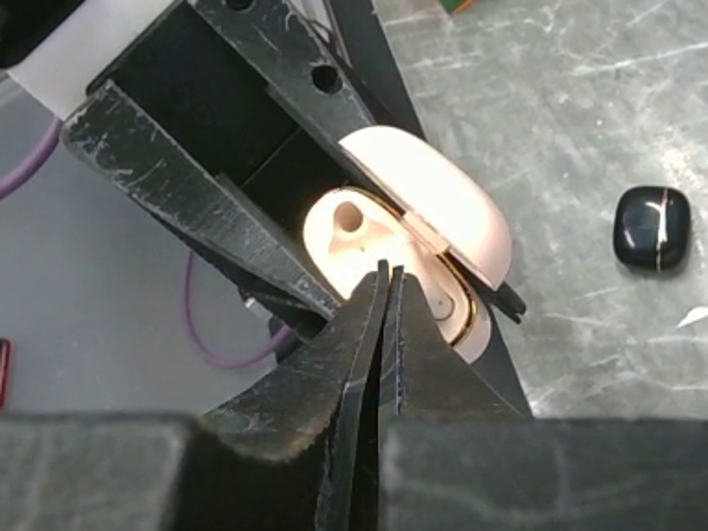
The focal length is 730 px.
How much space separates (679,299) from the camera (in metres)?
0.423

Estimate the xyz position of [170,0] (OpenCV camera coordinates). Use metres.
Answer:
(-0.054, -0.079, 0.213)

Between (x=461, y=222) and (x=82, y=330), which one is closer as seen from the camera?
(x=461, y=222)

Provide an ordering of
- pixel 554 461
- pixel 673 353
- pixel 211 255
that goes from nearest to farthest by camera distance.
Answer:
pixel 554 461, pixel 211 255, pixel 673 353

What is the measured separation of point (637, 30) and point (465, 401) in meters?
0.486

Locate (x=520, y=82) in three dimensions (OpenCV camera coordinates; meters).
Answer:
(0.124, -0.137, 0.522)

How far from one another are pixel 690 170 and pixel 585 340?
12.8 centimetres

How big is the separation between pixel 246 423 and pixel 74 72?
17.0 centimetres

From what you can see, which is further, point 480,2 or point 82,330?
point 82,330

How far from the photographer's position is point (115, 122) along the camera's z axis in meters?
0.198

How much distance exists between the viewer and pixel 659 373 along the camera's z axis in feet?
1.365

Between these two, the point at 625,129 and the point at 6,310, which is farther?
the point at 6,310

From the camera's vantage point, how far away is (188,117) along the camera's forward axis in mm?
217

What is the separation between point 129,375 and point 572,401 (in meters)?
0.348

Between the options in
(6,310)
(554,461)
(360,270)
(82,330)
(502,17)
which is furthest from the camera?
(6,310)

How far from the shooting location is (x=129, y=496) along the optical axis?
33 millimetres

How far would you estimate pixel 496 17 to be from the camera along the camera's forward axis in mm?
552

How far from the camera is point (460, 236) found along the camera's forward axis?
15.2 cm

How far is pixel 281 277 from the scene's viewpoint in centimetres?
19.3

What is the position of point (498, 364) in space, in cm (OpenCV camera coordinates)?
(9.3, 6.3, 46.6)

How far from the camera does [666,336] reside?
0.420 metres

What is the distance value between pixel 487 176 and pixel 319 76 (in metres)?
0.327

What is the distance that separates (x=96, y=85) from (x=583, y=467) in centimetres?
20.5
